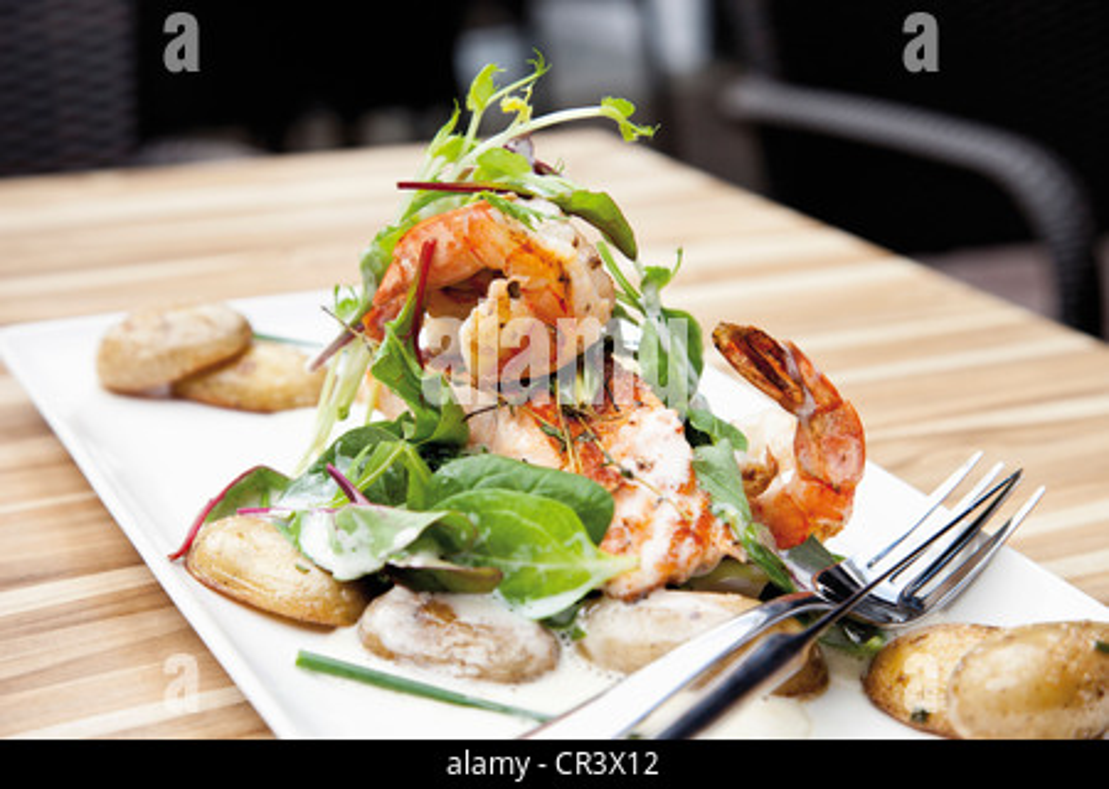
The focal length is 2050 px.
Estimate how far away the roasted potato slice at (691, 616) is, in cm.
41.5
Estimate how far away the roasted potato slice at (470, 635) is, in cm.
41.6
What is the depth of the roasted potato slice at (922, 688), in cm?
41.0
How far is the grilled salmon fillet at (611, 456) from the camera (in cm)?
45.5
